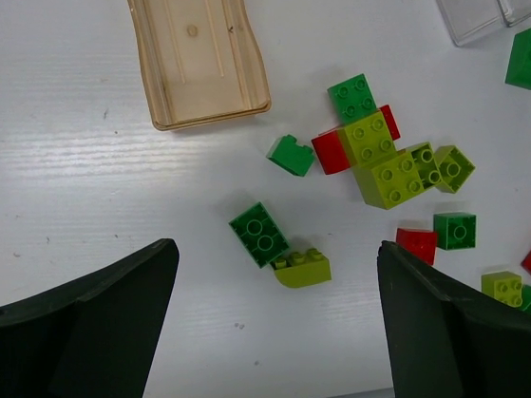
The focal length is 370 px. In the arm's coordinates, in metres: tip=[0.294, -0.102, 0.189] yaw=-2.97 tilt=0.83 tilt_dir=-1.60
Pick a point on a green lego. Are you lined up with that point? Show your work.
Green lego: at (254, 227)
Going straight down, the gripper lands at: (234, 211)
Gap right in the picture ≈ 0.015 m
Gap up in the picture ≈ -0.012 m
Picture right, in the arm's axes = (cos(yaw), sin(yaw)) = (cos(-2.97), sin(-2.97)) = (-0.985, -0.171)
Picture up, in the arm's axes = (-sin(yaw), cos(yaw)) = (0.171, -0.985)
Move = gap right * picture right + gap up * picture up = 0.015 * (-0.985, -0.171) + (-0.012) * (0.171, -0.985) = (-0.017, 0.009) m
Goal = tip + move = (0.294, -0.102) + (-0.017, 0.009) = (0.277, -0.093) m
Length of the move = sqrt((-0.017)^2 + 0.009^2) = 0.019 m
Lined up (within 0.02 m)? 0.019 < 0.02, so yes
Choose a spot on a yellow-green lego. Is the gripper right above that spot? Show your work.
Yellow-green lego: at (296, 271)
Going straight down, the gripper lands at: (234, 211)
Gap right in the picture ≈ 0.050 m
Gap up in the picture ≈ -0.047 m
Picture right, in the arm's axes = (cos(yaw), sin(yaw)) = (cos(-2.97), sin(-2.97)) = (-0.985, -0.171)
Picture up, in the arm's axes = (-sin(yaw), cos(yaw)) = (0.171, -0.985)
Move = gap right * picture right + gap up * picture up = 0.050 * (-0.985, -0.171) + (-0.047) * (0.171, -0.985) = (-0.057, 0.038) m
Goal = tip + move = (0.294, -0.102) + (-0.057, 0.038) = (0.237, -0.064) m
Length of the move = sqrt((-0.057)^2 + 0.038^2) = 0.069 m
Lined up (within 0.02 m)? 0.069 >= 0.02, so no
